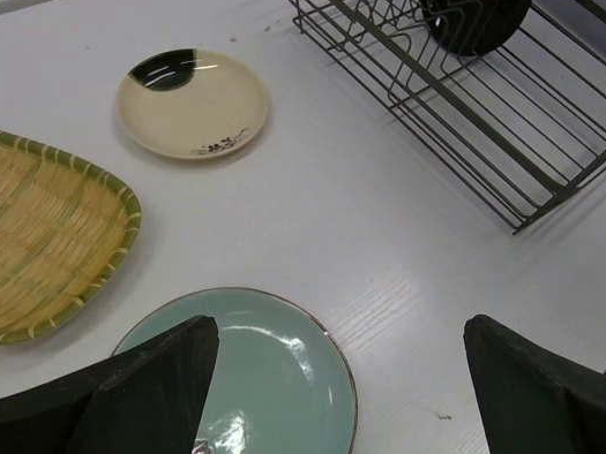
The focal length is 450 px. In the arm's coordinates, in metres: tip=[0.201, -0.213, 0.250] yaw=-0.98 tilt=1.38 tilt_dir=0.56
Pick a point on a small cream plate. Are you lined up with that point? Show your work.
Small cream plate: at (189, 103)
Where the gripper would land if lowered vertically: (306, 430)
Error right in the picture ≈ -0.140 m
Error up in the picture ≈ 0.330 m
Picture right, in the arm's axes = (cos(yaw), sin(yaw)) = (cos(-0.98), sin(-0.98)) = (0.557, -0.830)
Picture up, in the arm's axes = (-sin(yaw), cos(yaw)) = (0.830, 0.557)
Move = error right × picture right + error up × picture up = -0.140 × (0.557, -0.830) + 0.330 × (0.830, 0.557) = (0.196, 0.300) m
New position = tip + move = (0.201, -0.213) + (0.196, 0.300) = (0.397, 0.087) m
Length of the move = √(0.196² + 0.300²) = 0.358 m
Lined up (within 0.02 m)? 0.358 ≥ 0.02, so no
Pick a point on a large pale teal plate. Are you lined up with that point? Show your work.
Large pale teal plate: at (279, 418)
Where the gripper would land if lowered vertically: (306, 430)
Error right in the picture ≈ -0.022 m
Error up in the picture ≈ 0.009 m
Picture right, in the arm's axes = (cos(yaw), sin(yaw)) = (cos(-0.98), sin(-0.98)) = (0.557, -0.830)
Picture up, in the arm's axes = (-sin(yaw), cos(yaw)) = (0.830, 0.557)
Move = error right × picture right + error up × picture up = -0.022 × (0.557, -0.830) + 0.009 × (0.830, 0.557) = (-0.005, 0.023) m
New position = tip + move = (0.201, -0.213) + (-0.005, 0.023) = (0.196, -0.190) m
Length of the move = √((-0.005)² + 0.023²) = 0.024 m
Lined up (within 0.02 m)? 0.024 ≥ 0.02, so no
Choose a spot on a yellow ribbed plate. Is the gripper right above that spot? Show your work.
Yellow ribbed plate: at (61, 217)
Where the gripper would land if lowered vertically: (306, 430)
Error right in the picture ≈ -0.223 m
Error up in the picture ≈ 0.172 m
Picture right, in the arm's axes = (cos(yaw), sin(yaw)) = (cos(-0.98), sin(-0.98)) = (0.557, -0.830)
Picture up, in the arm's axes = (-sin(yaw), cos(yaw)) = (0.830, 0.557)
Move = error right × picture right + error up × picture up = -0.223 × (0.557, -0.830) + 0.172 × (0.830, 0.557) = (0.019, 0.281) m
New position = tip + move = (0.201, -0.213) + (0.019, 0.281) = (0.220, 0.068) m
Length of the move = √(0.019² + 0.281²) = 0.282 m
Lined up (within 0.02 m)? 0.282 ≥ 0.02, so no
